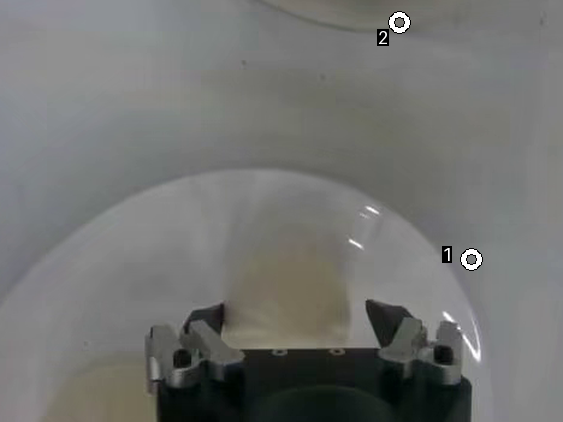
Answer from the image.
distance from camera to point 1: 29 cm
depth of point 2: 27 cm
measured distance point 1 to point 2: 17 cm
